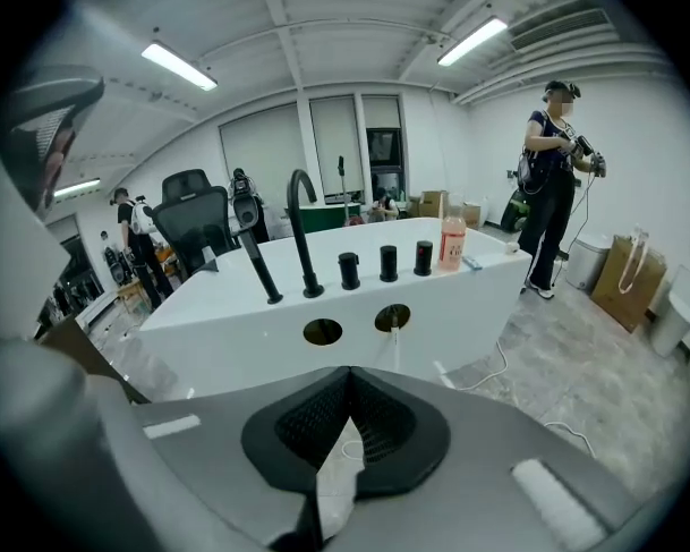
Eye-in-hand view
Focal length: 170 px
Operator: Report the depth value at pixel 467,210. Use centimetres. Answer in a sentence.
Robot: As far as I can tell, pixel 467,210 is 203 cm from the camera.
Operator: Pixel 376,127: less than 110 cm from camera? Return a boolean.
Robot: false
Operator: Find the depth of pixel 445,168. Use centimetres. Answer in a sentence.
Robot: The camera is separated from pixel 445,168 by 269 cm.
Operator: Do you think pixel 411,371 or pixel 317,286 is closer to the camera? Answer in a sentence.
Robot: Comparing pixel 411,371 and pixel 317,286, the smaller distance from the camera belongs to pixel 317,286.
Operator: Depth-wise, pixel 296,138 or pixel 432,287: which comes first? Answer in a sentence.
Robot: Between pixel 296,138 and pixel 432,287, the lens is nearest to pixel 432,287.
